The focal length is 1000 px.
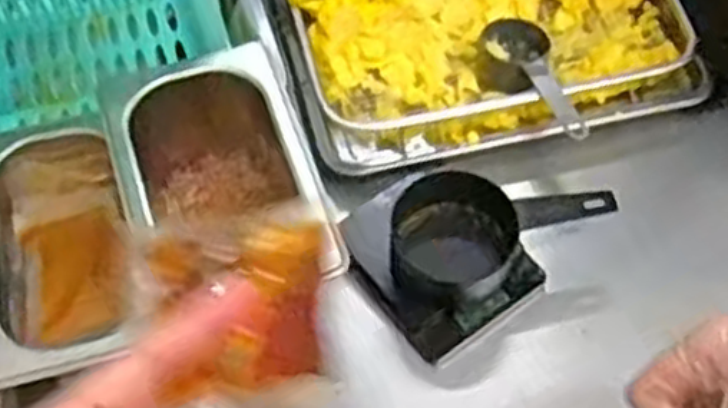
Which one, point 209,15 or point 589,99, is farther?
point 589,99

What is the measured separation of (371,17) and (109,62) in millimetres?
213

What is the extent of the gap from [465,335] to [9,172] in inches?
12.86

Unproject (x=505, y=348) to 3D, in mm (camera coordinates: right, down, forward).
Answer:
(99, 101, 696)

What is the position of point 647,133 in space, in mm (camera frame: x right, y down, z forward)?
(220, -55, 765)

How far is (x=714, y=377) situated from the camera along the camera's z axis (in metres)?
0.45

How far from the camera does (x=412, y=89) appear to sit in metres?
0.78

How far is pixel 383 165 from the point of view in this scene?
752 millimetres

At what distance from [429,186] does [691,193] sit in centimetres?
21.9

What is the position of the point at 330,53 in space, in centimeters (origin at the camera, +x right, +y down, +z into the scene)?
(-2.6, -11.7, 77.9)

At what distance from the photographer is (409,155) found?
0.77 meters

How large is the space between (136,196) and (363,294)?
17.3 cm

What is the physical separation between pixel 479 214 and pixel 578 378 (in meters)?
0.13

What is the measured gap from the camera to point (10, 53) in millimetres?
806

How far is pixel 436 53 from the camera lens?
805 millimetres

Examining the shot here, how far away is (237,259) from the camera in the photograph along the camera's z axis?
1.327 ft

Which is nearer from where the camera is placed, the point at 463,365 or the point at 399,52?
the point at 463,365

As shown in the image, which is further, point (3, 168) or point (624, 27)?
point (624, 27)

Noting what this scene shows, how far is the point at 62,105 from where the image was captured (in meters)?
0.78

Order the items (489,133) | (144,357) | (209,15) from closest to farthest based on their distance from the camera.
1. (144,357)
2. (209,15)
3. (489,133)

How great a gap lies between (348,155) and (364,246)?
0.10 metres

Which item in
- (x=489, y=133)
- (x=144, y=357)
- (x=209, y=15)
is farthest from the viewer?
(x=489, y=133)

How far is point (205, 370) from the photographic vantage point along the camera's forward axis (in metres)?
0.39
